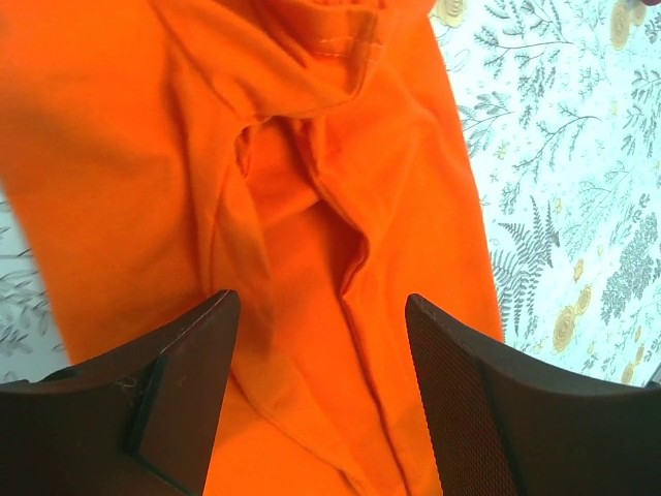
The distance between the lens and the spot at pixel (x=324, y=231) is 188 mm.
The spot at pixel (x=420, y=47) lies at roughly 204 mm from the camera.
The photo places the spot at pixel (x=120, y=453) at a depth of 66 mm.
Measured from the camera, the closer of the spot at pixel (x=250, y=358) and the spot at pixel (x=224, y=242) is the spot at pixel (x=224, y=242).
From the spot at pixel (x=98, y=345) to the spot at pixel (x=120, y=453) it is 87 mm.
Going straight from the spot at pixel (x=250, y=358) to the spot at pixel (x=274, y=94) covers 105 mm.
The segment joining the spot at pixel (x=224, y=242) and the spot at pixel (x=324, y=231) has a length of 56 mm.
